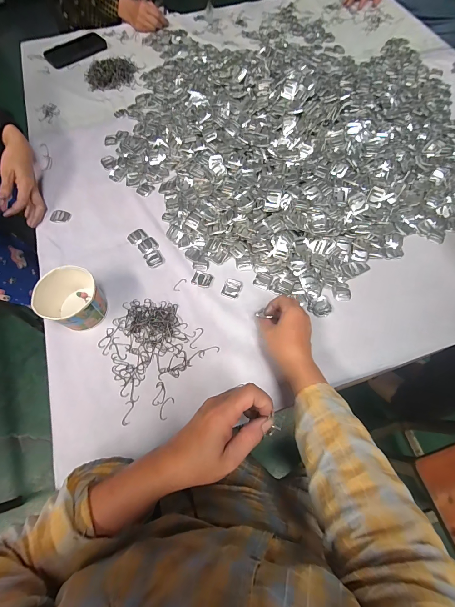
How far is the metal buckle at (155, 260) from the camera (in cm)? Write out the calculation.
Edge pixels: (146, 263), (162, 255)
Physical size ≈ 3.4 cm
Size in the image = √((162 - 146)² + (263 - 255)²) = 18 px
Focal length ≈ 280 px
Depth = focal length · physical size / size in the image = 280 · 3.4 / 18 = 52.9 cm
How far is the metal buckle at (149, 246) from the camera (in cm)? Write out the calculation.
Edge pixels: (141, 252), (155, 241)
Physical size ≈ 3.7 cm
Size in the image = √((155 - 141)² + (252 - 241)²) = 18 px
Depth = focal length · physical size / size in the image = 280 · 3.7 / 18 = 57.6 cm
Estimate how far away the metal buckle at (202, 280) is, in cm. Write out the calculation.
Edge pixels: (193, 276), (211, 282)
Physical size ≈ 3.6 cm
Size in the image = √((211 - 193)² + (282 - 276)²) = 19 px
Depth = focal length · physical size / size in the image = 280 · 3.6 / 19 = 53.1 cm
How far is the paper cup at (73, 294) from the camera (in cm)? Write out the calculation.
Edge pixels: (31, 300), (106, 300)
Physical size ≈ 12.4 cm
Size in the image = 106 - 31 = 75 px
Depth = focal length · physical size / size in the image = 280 · 12.4 / 75 = 46.3 cm
